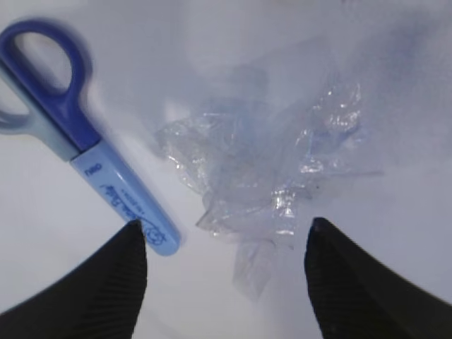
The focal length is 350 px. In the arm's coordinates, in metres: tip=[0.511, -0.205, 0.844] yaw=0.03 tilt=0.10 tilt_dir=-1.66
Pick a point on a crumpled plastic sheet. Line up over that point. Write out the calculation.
Crumpled plastic sheet: pixel (261, 191)
Going straight down, the gripper lands at: (223, 157)
Offset right in the image ≈ 0.019 m
Offset up in the image ≈ -0.020 m
Image right, in the arm's axes = (cos(yaw), sin(yaw)) = (cos(0.03), sin(0.03)) = (1.000, 0.030)
Image up, in the arm's axes = (-sin(yaw), cos(yaw)) = (-0.030, 1.000)
Move = offset right × image right + offset up × image up = 0.019 × (1.000, 0.030) + (-0.020) × (-0.030, 1.000) = (0.020, -0.019) m
Goal = tip + move = (0.511, -0.205) + (0.020, -0.019) = (0.531, -0.224) m
Length of the move = √(0.020² + (-0.019)²) = 0.028 m
Lined up already (within 0.02 m)? 0.028 ≥ 0.02, so no
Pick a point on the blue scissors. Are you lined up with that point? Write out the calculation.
Blue scissors: pixel (85, 156)
Going straight down, the gripper lands at: (223, 157)
Offset right in the image ≈ -0.061 m
Offset up in the image ≈ 0.004 m
Image right, in the arm's axes = (cos(yaw), sin(yaw)) = (cos(0.03), sin(0.03)) = (1.000, 0.030)
Image up, in the arm's axes = (-sin(yaw), cos(yaw)) = (-0.030, 1.000)
Move = offset right × image right + offset up × image up = -0.061 × (1.000, 0.030) + 0.004 × (-0.030, 1.000) = (-0.061, 0.002) m
Goal = tip + move = (0.511, -0.205) + (-0.061, 0.002) = (0.450, -0.203) m
Length of the move = √((-0.061)² + 0.002²) = 0.061 m
Lined up (within 0.02 m)? 0.061 ≥ 0.02, so no
